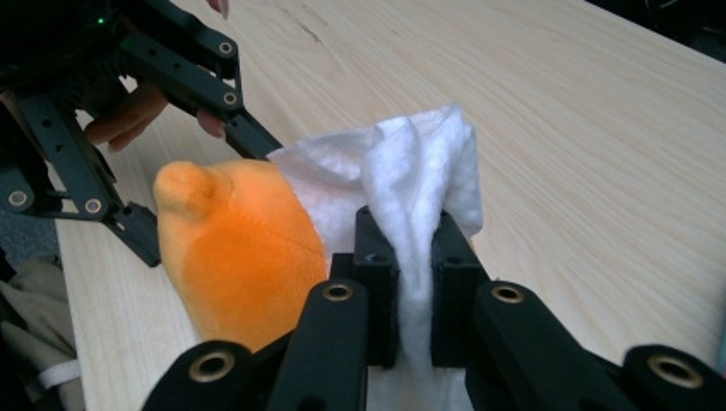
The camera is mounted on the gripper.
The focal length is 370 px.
> In terms of distance to the camera, which is greater: the spot at pixel x=391, y=149 or the spot at pixel x=177, y=23?
the spot at pixel x=177, y=23
> Let me check the distance from the spot at pixel x=96, y=131 to the spot at pixel x=119, y=333.
11.0 centimeters
> How far off is the spot at pixel x=391, y=149 from the spot at pixel x=293, y=187?
3.5 centimeters
> Next, the distance between the spot at pixel x=177, y=23 and the spot at pixel x=392, y=353.
15.0 centimeters
> How much distance separates the camera from the spot at pixel x=285, y=124?
31.4 centimeters
